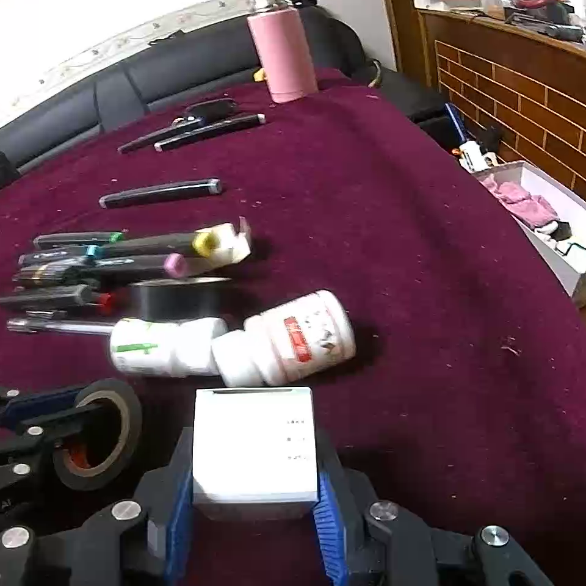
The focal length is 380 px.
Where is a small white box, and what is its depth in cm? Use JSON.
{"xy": [256, 467], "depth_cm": 9.7}
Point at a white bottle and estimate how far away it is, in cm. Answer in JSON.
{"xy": [300, 337], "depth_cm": 16.0}
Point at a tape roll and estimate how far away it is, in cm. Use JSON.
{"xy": [86, 464], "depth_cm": 15.3}
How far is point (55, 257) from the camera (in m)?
0.30
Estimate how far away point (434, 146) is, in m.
0.28
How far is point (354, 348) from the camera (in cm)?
16.6
